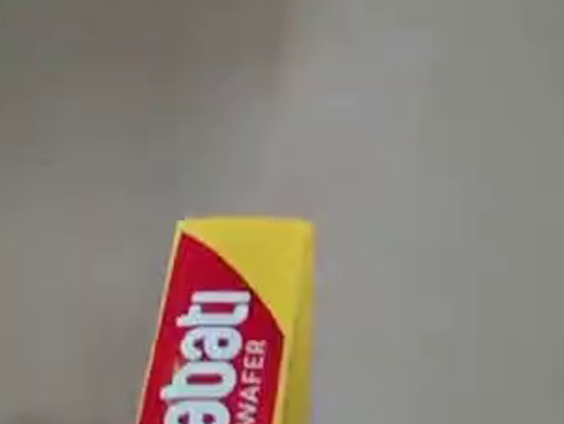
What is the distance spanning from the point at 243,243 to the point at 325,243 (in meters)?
0.34

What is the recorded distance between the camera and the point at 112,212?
21.65 inches

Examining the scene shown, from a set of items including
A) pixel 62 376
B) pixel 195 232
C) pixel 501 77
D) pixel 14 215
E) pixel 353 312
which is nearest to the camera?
pixel 195 232

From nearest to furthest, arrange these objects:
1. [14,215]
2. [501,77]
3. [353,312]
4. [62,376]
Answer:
[501,77] → [14,215] → [353,312] → [62,376]

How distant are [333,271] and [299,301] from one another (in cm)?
36.2

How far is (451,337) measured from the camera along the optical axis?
61.4 cm

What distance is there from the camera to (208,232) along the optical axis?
22.9cm

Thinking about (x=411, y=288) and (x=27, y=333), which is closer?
(x=411, y=288)

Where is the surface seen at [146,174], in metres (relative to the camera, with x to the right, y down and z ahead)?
(-0.100, -0.027, 0.528)

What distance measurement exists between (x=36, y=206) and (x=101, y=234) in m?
0.06

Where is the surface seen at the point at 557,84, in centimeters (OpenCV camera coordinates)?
(17.3, -8.0, 47.6)

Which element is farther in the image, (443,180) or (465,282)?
(465,282)

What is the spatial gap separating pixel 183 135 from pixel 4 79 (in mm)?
129

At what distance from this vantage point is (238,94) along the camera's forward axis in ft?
1.60

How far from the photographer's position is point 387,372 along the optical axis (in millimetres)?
643

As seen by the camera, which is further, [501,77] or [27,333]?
[27,333]

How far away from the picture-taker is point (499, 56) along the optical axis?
46.6 centimetres

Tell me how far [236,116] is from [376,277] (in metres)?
0.18

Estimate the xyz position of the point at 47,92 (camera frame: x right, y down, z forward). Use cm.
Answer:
(-16.2, -8.3, 49.1)

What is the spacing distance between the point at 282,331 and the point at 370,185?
33.1cm

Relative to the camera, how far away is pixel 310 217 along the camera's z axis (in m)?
0.55

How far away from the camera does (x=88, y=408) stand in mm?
695

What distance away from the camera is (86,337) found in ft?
2.08
